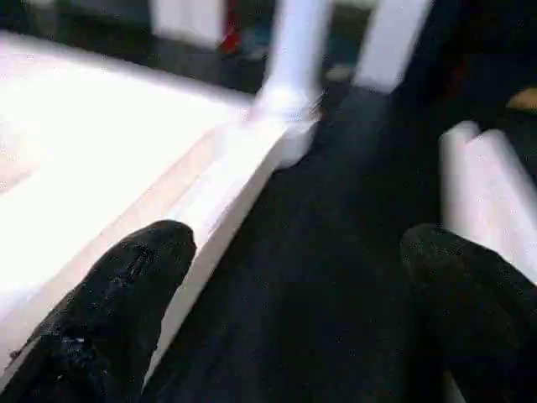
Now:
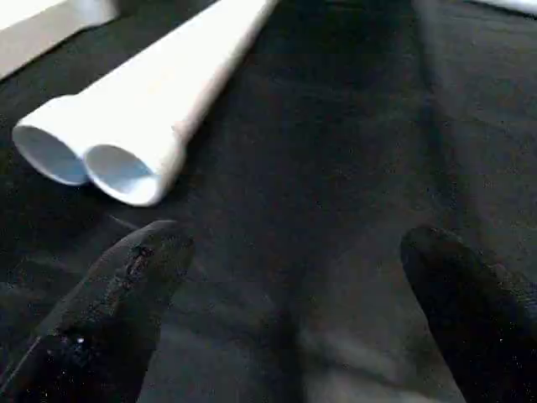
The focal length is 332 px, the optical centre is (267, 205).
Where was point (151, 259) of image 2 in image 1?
on the gripper
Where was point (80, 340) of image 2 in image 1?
on the gripper
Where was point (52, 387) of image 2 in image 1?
on the gripper
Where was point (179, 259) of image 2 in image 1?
on the gripper
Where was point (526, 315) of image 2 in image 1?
on the gripper
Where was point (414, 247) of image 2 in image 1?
on the gripper
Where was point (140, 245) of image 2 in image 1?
on the gripper
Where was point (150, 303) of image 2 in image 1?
on the gripper
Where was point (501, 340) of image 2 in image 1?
on the gripper
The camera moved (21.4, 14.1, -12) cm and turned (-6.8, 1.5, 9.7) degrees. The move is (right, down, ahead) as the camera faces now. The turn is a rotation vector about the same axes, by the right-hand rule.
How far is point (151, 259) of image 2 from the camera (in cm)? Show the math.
In image 1: it moves with the camera, so can't triangulate
Depth: about 7.7 cm
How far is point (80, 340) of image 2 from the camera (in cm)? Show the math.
In image 1: it moves with the camera, so can't triangulate
Depth: about 5.5 cm
